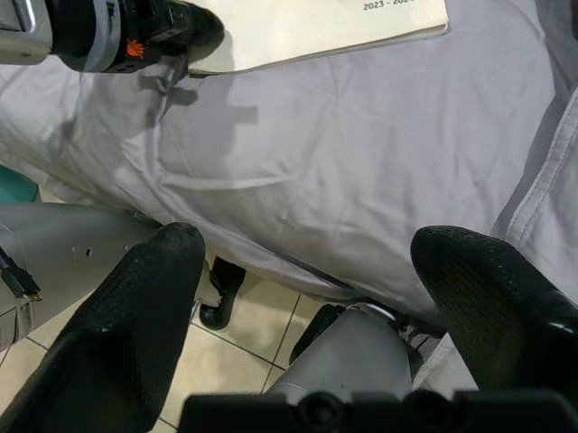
What's the camera depth reading for the spot at (372,96)? Reply in plain English.
=> Roughly 24.6 cm from the viewpoint.
How far are the spot at (372,96) and the spot at (435,137) from each other? Reply in plain English.
=> ~5.0 cm
What depth does the camera see the spot at (4,311) at? Reply in plain English.
=> About 26.0 cm.
Estimate how far from the lens the spot at (59,294) is. Reply in plain English.
=> The camera is 30.5 cm from the spot at (59,294).
Can you see whether the spot at (435,137) or the spot at (551,240) is farther from the camera? Reply in plain English.
=> The spot at (435,137) is deeper.
I want to know how far the spot at (438,372) is from the camera. Reply in plain English.
=> Looks like 22.4 cm.
depth from camera for the spot at (430,384)
Reply in plain English.
=> About 22.9 cm.
Find the real distance, not the image one, between the spot at (430,384) and the spot at (551,240). Reply in plain English.
=> About 11.2 cm.
